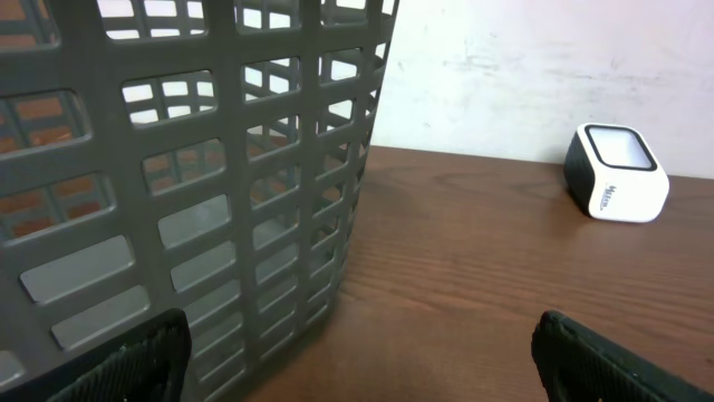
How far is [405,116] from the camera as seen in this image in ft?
1.937

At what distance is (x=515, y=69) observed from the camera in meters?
0.534

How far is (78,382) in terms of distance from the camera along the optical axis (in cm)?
6.2

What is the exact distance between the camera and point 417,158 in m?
0.585

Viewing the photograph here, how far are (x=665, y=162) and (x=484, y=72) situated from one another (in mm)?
337

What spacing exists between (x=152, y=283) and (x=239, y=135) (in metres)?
0.063

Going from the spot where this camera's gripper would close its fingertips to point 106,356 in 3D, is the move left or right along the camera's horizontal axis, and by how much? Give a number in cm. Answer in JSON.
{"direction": "left", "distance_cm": 4.8}

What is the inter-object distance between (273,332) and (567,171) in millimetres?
490

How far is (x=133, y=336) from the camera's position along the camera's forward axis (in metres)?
0.077

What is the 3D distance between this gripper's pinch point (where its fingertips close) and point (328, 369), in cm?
19.8

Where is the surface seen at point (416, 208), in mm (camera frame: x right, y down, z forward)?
(73, 8, 462)

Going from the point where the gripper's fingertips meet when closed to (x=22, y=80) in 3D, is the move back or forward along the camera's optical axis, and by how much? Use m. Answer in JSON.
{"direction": "back", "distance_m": 0.017}

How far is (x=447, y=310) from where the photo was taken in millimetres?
322

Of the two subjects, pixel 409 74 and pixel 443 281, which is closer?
pixel 443 281

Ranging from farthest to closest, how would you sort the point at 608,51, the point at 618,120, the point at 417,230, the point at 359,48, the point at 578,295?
the point at 618,120 → the point at 608,51 → the point at 417,230 → the point at 578,295 → the point at 359,48

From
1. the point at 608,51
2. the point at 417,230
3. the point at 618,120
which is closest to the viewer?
the point at 417,230

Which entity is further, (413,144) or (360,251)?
(413,144)

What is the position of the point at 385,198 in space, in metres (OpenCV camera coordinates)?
(0.034, -0.005, 0.476)

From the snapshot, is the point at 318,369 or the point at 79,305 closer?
the point at 79,305

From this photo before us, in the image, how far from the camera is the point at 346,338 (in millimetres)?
292

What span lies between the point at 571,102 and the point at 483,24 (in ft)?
0.600

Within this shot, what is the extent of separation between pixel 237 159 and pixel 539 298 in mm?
314

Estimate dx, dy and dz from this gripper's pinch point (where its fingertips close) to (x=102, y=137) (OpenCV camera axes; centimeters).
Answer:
(-6.8, -5.1, 0.1)

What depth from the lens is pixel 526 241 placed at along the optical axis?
0.414 meters

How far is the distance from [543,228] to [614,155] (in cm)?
13.6

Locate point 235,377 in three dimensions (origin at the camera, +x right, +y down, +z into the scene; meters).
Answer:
(-0.077, 0.109, 0.223)

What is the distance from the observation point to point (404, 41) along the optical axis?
20.91 inches
